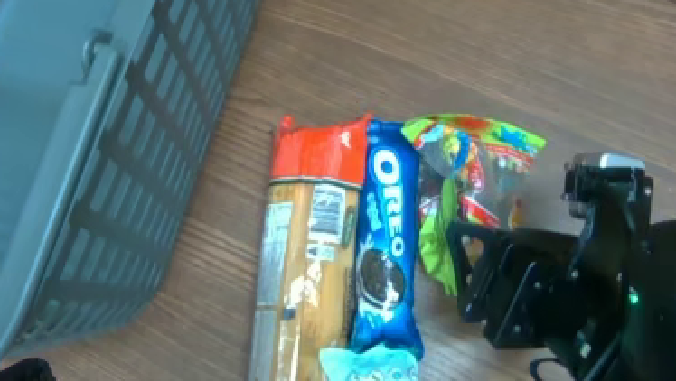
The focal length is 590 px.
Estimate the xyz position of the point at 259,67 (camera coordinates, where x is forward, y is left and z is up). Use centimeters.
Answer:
(54.0, 7.1, 11.2)

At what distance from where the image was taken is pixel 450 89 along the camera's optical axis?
528 mm

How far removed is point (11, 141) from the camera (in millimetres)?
518

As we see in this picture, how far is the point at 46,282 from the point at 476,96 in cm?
38.5

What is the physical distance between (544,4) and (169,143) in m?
0.378

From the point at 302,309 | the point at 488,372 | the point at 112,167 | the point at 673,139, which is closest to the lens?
the point at 112,167

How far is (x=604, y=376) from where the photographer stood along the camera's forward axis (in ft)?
1.008

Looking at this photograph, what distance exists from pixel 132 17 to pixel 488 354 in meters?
0.364

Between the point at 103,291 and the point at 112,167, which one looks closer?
the point at 112,167

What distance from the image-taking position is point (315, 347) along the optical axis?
433 millimetres

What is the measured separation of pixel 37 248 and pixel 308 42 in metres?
0.369

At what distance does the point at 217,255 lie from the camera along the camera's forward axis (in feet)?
1.630

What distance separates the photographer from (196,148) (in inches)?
17.38

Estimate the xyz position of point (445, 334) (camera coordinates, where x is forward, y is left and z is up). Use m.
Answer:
(0.474, -0.088, -0.117)

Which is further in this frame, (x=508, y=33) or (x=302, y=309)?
(x=508, y=33)

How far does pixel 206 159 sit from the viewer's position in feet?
1.701

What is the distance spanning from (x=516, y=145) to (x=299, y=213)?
0.194 m

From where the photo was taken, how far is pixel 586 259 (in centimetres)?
33.8

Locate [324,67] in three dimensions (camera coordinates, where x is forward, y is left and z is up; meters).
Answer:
(0.538, 0.012, 0.112)

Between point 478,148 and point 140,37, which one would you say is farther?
point 478,148

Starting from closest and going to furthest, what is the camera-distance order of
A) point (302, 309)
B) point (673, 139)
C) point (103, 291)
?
point (103, 291)
point (302, 309)
point (673, 139)

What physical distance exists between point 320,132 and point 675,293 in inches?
11.61

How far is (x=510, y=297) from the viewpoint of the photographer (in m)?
0.350
